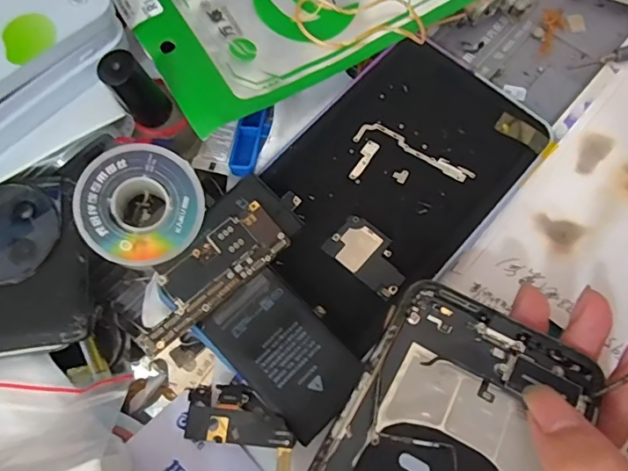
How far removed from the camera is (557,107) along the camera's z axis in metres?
0.277

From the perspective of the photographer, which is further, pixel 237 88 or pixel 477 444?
pixel 237 88

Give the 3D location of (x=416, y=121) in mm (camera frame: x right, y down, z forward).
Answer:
(53, -59, 261)

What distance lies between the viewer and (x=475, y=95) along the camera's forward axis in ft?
0.841

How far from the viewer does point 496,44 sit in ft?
0.959

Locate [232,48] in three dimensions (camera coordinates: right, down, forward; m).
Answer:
(-0.041, -0.093, 0.251)

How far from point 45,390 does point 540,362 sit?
19.8 centimetres

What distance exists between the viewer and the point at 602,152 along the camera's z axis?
0.258m

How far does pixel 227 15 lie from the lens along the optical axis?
0.259m

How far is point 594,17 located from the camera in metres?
0.295

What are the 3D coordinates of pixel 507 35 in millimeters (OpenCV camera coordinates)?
(113, -117, 294)

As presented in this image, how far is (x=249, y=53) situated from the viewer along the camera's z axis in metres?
0.253

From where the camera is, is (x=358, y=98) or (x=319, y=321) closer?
(x=319, y=321)

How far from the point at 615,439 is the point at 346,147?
6.65 inches

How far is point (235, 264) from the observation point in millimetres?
224

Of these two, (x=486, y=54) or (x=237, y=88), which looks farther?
(x=486, y=54)

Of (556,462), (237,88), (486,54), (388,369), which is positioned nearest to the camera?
(556,462)

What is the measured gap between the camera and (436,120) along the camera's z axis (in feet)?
0.855

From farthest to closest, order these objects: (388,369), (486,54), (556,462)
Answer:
(486,54), (388,369), (556,462)

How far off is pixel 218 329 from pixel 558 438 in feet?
0.442

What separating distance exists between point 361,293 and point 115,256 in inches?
4.32

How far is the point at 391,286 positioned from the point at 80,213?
5.55 inches

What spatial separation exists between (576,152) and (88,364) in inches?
10.11
